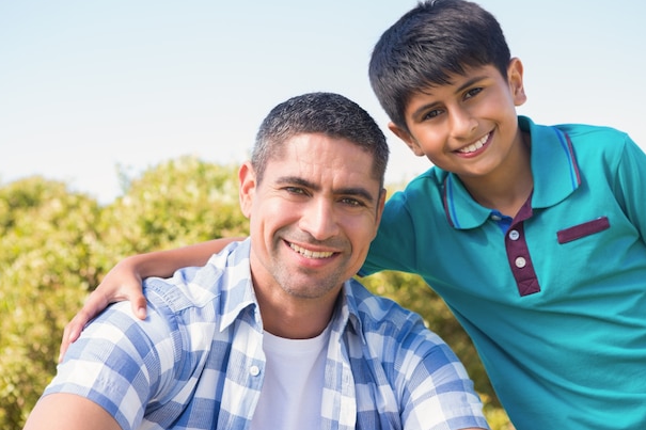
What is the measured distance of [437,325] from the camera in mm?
5382

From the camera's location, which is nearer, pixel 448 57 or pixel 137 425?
pixel 137 425

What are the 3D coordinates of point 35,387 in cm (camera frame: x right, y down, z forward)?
(-171, 103, 424)

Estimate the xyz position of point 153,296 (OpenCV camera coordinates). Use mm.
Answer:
(-561, 268, 2349)

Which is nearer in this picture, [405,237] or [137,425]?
[137,425]

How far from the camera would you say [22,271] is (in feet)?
15.3

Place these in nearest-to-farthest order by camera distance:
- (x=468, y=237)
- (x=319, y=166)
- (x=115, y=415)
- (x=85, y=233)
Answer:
1. (x=115, y=415)
2. (x=319, y=166)
3. (x=468, y=237)
4. (x=85, y=233)

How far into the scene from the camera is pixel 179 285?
243cm

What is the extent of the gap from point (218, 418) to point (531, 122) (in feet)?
5.63

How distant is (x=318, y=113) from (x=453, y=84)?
0.57m

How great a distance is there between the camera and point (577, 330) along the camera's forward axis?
2.67 m

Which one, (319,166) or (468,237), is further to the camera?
(468,237)

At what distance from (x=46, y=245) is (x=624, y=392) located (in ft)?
12.1

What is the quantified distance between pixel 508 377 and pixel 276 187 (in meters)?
1.22

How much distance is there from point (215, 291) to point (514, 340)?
3.86ft

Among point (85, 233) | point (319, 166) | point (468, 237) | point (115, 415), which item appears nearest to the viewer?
point (115, 415)

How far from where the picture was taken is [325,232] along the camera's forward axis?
235 centimetres

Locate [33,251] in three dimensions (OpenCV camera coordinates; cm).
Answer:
(-195, 25, 480)

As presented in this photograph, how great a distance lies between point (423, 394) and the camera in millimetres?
2408

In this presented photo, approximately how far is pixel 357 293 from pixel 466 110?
2.64ft

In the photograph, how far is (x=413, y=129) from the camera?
111 inches

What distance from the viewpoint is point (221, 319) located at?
2.37 meters

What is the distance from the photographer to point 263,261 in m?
2.49
